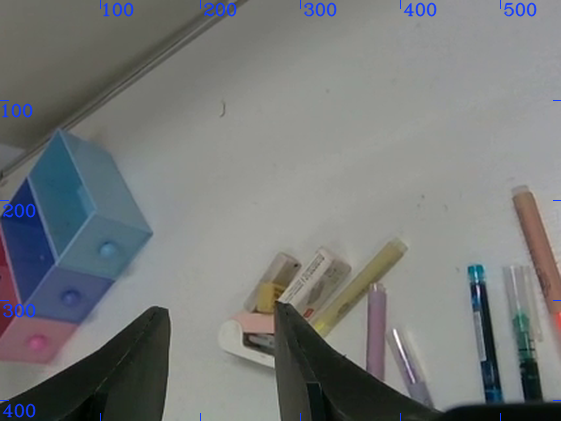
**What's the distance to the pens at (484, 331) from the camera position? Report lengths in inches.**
About 12.3 inches from the camera.

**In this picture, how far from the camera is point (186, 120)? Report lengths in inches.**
Looks like 22.4 inches.

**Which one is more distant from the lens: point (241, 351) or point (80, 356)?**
Point (80, 356) is farther.

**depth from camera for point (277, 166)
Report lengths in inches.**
The depth is 18.3 inches.

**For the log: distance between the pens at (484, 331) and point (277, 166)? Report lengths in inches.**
My estimate is 8.9 inches.

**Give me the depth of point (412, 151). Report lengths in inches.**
15.3 inches.

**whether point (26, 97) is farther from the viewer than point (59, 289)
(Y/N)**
Y

